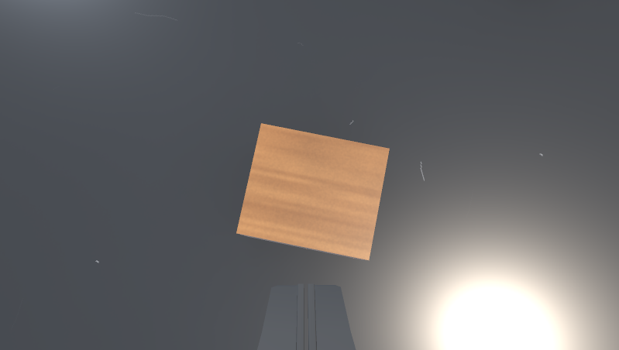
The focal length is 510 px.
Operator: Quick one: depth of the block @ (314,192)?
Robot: Approximately 15.9 cm.
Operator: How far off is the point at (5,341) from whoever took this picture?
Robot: Approximately 17.9 cm.
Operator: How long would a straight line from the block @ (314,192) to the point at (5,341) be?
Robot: Approximately 12.2 cm.
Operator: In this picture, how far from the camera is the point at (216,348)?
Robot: Approximately 17.8 cm.
